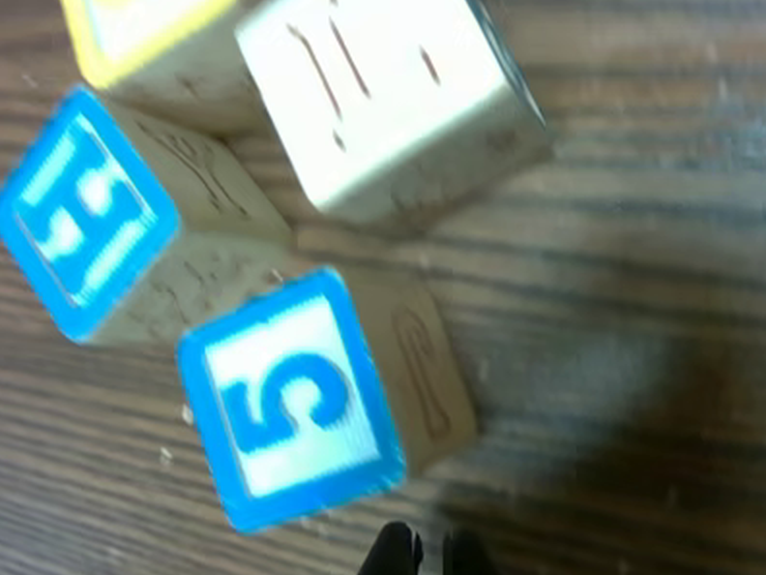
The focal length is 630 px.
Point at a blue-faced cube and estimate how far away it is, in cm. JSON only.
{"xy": [322, 378], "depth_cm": 8.3}
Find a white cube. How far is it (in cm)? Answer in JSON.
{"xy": [399, 101], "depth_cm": 7.9}
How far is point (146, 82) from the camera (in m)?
0.10
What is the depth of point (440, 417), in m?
0.10
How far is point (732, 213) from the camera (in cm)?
9.4
